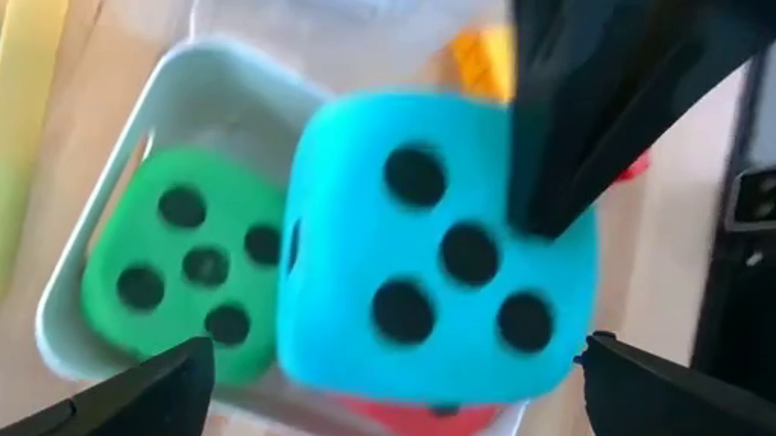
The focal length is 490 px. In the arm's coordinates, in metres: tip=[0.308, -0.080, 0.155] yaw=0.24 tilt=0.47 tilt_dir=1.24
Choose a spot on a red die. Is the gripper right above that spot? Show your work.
Red die: pixel (415, 421)
Where the gripper would land: (373, 346)
Offset right in the image ≈ 0.040 m
Offset up in the image ≈ -0.040 m
Image right, in the arm's axes = (cos(yaw), sin(yaw)) = (cos(0.24), sin(0.24)) = (0.971, 0.238)
Image up, in the arm's axes = (-sin(yaw), cos(yaw)) = (-0.238, 0.971)
Move = offset right × image right + offset up × image up = 0.040 × (0.971, 0.238) + (-0.040) × (-0.238, 0.971) = (0.048, -0.029) m
Goal = tip + move = (0.308, -0.080) + (0.048, -0.029) = (0.356, -0.109) m
Length of the move = √(0.048² + (-0.029)²) = 0.056 m
Lined up (within 0.02 m)? 0.056 ≥ 0.02, so no
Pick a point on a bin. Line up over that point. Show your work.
Bin: pixel (64, 319)
Where the gripper would land: (373, 346)
Offset right in the image ≈ -0.093 m
Offset up in the image ≈ 0.004 m
Image right, in the arm's axes = (cos(yaw), sin(yaw)) = (cos(0.24), sin(0.24)) = (0.971, 0.238)
Image up, in the arm's axes = (-sin(yaw), cos(yaw)) = (-0.238, 0.971)
Move = offset right × image right + offset up × image up = -0.093 × (0.971, 0.238) + 0.004 × (-0.238, 0.971) = (-0.091, -0.018) m
Goal = tip + move = (0.308, -0.080) + (-0.091, -0.018) = (0.217, -0.098) m
Length of the move = √((-0.091)² + (-0.018)²) = 0.093 m
Lined up already (within 0.02 m)? 0.093 ≥ 0.02, so no
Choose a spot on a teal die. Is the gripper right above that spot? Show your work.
Teal die: pixel (430, 249)
Where the gripper would land: (373, 346)
Offset right in the image ≈ 0.014 m
Offset up in the image ≈ 0.024 m
Image right, in the arm's axes = (cos(yaw), sin(yaw)) = (cos(0.24), sin(0.24)) = (0.971, 0.238)
Image up, in the arm's axes = (-sin(yaw), cos(yaw)) = (-0.238, 0.971)
Move = offset right × image right + offset up × image up = 0.014 × (0.971, 0.238) + 0.024 × (-0.238, 0.971) = (0.008, 0.027) m
Goal = tip + move = (0.308, -0.080) + (0.008, 0.027) = (0.316, -0.053) m
Length of the move = √(0.008² + 0.027²) = 0.028 m
Lined up (within 0.02 m)? 0.028 ≥ 0.02, so no
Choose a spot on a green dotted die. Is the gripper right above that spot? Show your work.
Green dotted die: pixel (187, 280)
Where the gripper would land: (373, 346)
Offset right in the image ≈ -0.049 m
Offset up in the image ≈ 0.018 m
Image right, in the arm's axes = (cos(yaw), sin(yaw)) = (cos(0.24), sin(0.24)) = (0.971, 0.238)
Image up, in the arm's axes = (-sin(yaw), cos(yaw)) = (-0.238, 0.971)
Move = offset right × image right + offset up × image up = -0.049 × (0.971, 0.238) + 0.018 × (-0.238, 0.971) = (-0.052, 0.006) m
Goal = tip + move = (0.308, -0.080) + (-0.052, 0.006) = (0.256, -0.074) m
Length of the move = √((-0.052)² + 0.006²) = 0.052 m
Lined up (within 0.02 m)? 0.052 ≥ 0.02, so no
